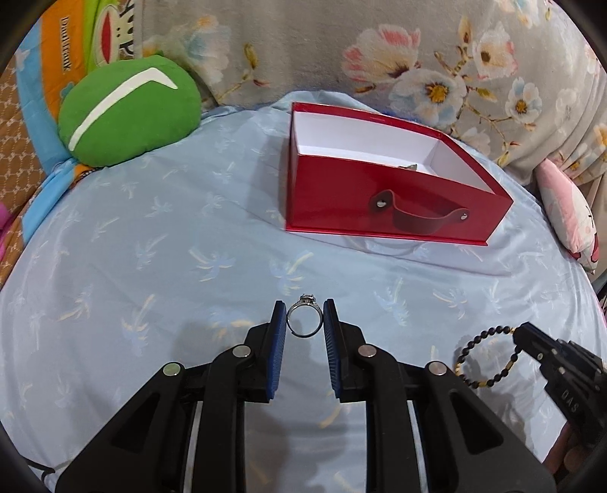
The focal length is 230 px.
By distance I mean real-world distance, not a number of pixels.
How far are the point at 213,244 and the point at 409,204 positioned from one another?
0.719 ft

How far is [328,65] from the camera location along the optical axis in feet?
1.408

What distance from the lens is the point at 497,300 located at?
222mm

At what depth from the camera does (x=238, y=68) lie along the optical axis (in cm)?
42.8

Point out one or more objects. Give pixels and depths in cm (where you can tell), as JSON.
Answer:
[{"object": "pale blue sheet", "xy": [151, 266], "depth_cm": 20.3}, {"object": "single strap handle", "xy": [421, 218], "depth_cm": 21.1}, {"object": "flowered grey blanket", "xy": [379, 49]}]

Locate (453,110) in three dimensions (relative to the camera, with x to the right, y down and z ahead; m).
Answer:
(0.421, -0.379, 0.471)

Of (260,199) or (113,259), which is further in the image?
(260,199)

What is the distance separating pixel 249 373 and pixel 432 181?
24.4 centimetres

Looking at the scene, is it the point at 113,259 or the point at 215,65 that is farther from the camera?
the point at 215,65

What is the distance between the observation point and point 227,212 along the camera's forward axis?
0.269m

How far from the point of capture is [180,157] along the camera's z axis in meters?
0.354

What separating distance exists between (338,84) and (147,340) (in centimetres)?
61.7

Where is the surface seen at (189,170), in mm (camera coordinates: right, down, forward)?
(-181, -120, 327)

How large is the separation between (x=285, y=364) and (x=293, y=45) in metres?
0.591

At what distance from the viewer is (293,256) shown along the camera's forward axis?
235 mm

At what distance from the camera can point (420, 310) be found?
0.207 m

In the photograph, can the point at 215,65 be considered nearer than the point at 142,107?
No

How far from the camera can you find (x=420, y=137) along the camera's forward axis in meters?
0.408
